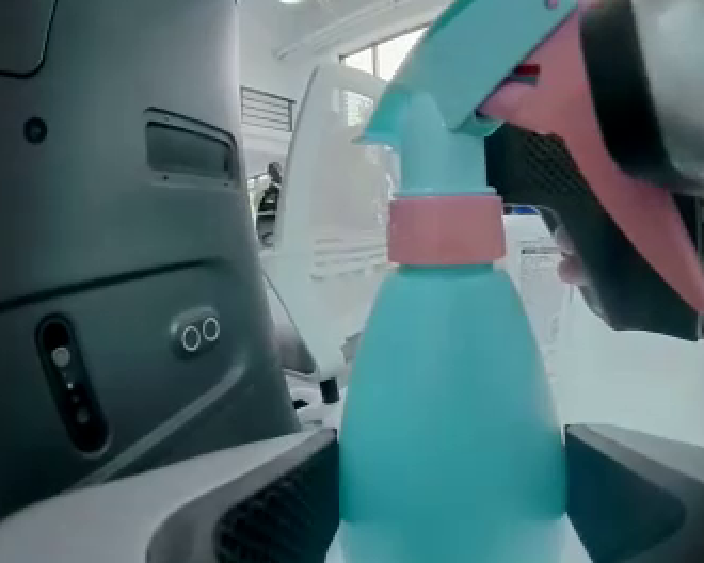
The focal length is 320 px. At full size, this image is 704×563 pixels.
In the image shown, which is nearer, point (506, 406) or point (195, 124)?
point (506, 406)

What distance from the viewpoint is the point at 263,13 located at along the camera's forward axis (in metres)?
4.865

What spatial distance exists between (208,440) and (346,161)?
0.503 metres

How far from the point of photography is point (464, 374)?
0.268 feet

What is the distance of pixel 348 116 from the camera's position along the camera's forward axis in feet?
1.804

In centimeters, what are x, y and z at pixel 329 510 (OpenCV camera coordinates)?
(-1.1, 7.7, 9.8)

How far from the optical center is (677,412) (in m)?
0.295

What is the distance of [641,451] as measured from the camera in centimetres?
5.8

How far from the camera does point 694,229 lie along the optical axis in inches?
2.99

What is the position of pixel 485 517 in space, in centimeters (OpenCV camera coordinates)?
(3.6, 7.2, 7.8)

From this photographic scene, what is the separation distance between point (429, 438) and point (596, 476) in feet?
0.173

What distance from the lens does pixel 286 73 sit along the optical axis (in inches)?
235.15

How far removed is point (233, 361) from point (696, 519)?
351 millimetres

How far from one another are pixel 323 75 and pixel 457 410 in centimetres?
54.5

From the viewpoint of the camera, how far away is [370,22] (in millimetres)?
5014

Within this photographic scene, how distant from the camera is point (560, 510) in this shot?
82 millimetres

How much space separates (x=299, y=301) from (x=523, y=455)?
512 mm

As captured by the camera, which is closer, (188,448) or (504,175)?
(504,175)

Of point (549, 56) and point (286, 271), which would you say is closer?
point (549, 56)

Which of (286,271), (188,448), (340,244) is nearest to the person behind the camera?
(188,448)

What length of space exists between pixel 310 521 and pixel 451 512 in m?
0.043

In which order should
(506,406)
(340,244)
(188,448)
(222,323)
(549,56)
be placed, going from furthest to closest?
(340,244)
(222,323)
(188,448)
(506,406)
(549,56)

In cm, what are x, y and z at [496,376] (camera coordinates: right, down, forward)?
(3.9, 2.7, 8.1)
